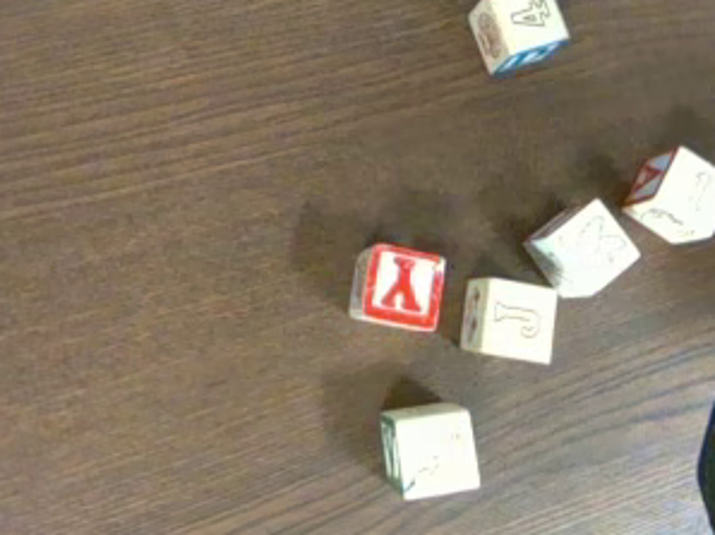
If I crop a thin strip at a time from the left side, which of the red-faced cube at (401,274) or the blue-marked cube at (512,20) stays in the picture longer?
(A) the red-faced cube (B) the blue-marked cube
(B) the blue-marked cube
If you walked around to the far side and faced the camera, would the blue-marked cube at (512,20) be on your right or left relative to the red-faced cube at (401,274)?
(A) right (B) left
(B) left
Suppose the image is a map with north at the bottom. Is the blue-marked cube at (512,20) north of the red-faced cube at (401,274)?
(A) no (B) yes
(A) no
